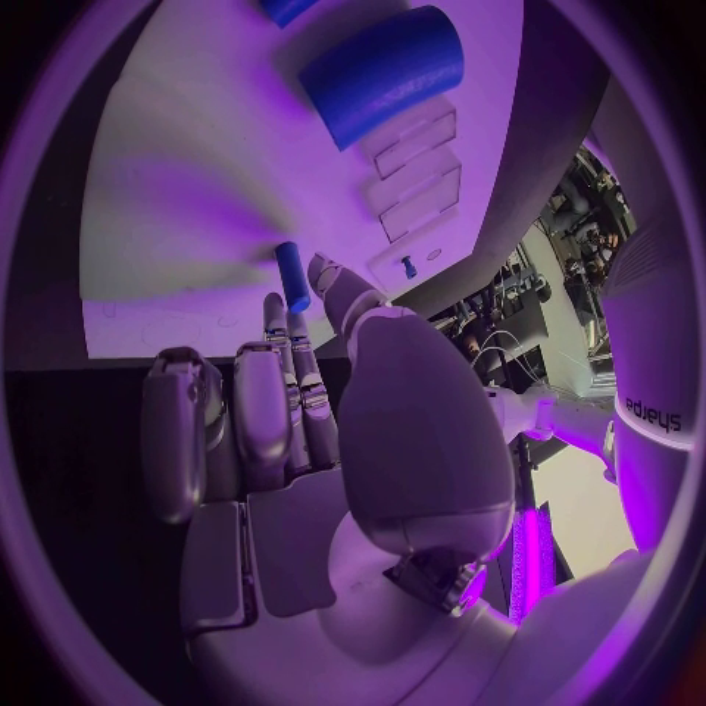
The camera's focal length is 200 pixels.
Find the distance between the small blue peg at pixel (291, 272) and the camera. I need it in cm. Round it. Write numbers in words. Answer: twelve centimetres
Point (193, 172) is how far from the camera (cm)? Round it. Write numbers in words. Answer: six centimetres
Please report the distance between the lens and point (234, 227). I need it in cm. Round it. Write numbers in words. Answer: ten centimetres
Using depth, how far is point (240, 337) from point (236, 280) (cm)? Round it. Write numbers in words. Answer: ten centimetres
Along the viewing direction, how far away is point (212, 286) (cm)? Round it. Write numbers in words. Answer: fourteen centimetres
